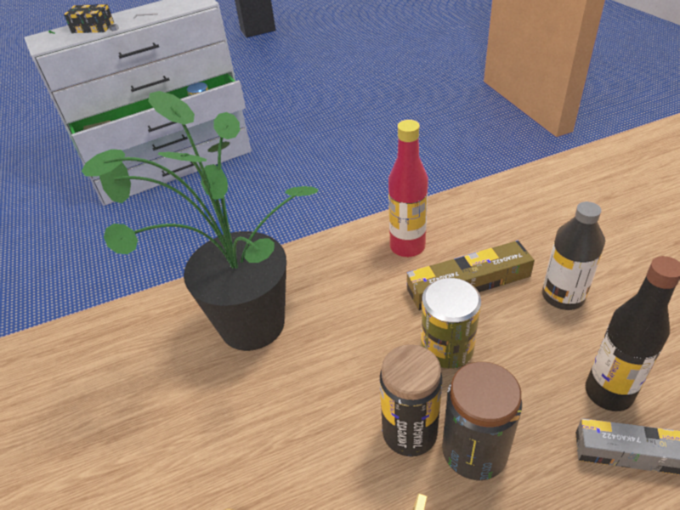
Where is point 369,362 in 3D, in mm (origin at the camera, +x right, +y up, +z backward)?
(41, -151, -796)

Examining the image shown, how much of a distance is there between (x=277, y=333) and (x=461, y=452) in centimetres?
31.9

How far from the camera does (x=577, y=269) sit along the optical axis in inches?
30.49

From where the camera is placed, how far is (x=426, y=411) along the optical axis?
620mm

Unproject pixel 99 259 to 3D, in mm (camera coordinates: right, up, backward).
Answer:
(-845, -16, -2003)

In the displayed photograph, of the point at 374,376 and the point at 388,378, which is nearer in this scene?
the point at 388,378

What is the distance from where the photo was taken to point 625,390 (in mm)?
681

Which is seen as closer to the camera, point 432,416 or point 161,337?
point 432,416

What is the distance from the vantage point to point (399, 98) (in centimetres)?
263.4

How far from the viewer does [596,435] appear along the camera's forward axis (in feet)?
2.158

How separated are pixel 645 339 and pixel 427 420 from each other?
25.1 centimetres

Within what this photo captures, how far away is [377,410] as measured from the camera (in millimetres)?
743

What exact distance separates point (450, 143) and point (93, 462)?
6.351 ft

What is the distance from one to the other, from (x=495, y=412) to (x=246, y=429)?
0.329 metres

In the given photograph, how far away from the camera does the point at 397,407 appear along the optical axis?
2.024 feet

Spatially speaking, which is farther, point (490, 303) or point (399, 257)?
point (399, 257)

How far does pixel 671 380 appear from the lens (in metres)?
0.740

